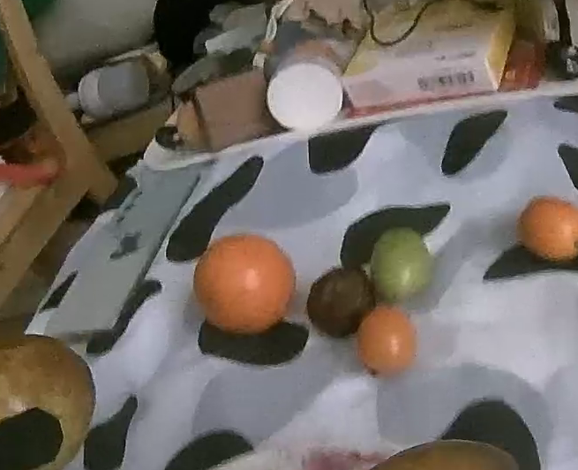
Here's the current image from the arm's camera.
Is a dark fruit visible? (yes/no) Yes.
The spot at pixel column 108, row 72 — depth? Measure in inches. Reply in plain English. 38.7 inches, roughly.
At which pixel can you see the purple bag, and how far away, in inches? I'd need a view that shows the purple bag, and this one doesn't.
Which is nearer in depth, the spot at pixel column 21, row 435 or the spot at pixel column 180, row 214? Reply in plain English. The spot at pixel column 21, row 435, I think.
